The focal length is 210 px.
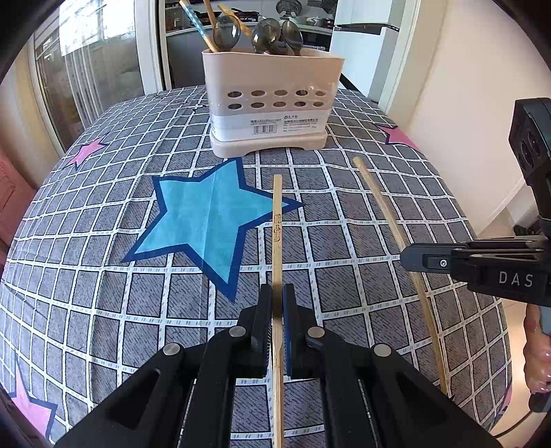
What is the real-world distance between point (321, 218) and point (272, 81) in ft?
0.490

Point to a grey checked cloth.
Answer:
(103, 275)

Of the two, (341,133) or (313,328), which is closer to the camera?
(313,328)

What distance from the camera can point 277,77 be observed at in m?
0.170

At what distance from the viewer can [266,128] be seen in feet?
0.735

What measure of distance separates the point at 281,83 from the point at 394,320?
0.805ft

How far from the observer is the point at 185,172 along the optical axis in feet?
0.734

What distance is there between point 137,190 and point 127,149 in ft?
0.409

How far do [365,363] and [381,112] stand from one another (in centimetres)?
51.7

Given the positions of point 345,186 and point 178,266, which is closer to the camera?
point 178,266

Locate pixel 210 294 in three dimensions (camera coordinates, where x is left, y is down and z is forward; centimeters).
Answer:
(5.1, 4.4, 15.0)

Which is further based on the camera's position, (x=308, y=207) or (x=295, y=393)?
(x=308, y=207)

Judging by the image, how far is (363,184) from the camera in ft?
0.761

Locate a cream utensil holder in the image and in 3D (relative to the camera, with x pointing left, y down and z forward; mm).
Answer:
(272,99), at (6, -145, 194)

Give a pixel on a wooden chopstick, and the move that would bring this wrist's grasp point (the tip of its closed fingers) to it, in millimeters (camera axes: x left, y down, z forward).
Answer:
(276, 220), offset (1, -45, 10)

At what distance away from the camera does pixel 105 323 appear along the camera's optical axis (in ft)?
0.398

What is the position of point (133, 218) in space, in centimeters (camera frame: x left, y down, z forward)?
(14.8, -1.8, 18.2)

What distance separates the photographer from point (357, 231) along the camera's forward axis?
193 mm

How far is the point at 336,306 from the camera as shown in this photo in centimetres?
15.1

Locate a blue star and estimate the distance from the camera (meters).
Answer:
(203, 210), 0.194 meters

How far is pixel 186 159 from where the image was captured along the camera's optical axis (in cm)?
23.7
